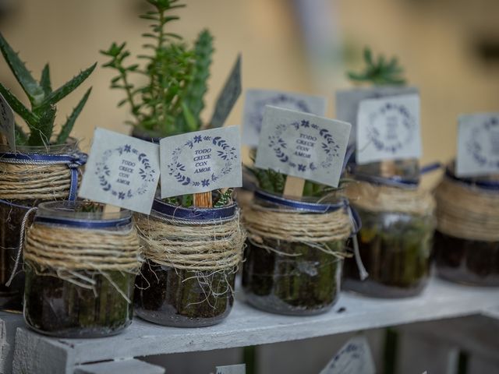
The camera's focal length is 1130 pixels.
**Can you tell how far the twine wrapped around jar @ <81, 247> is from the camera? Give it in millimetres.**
600 millimeters.

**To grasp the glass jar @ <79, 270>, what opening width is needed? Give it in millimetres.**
59 millimeters.

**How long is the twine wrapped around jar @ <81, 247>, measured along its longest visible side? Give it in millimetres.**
61 millimeters.

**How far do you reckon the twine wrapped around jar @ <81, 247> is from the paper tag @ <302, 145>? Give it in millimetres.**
161 millimeters.

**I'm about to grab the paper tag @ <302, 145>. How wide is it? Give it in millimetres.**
53 millimeters.

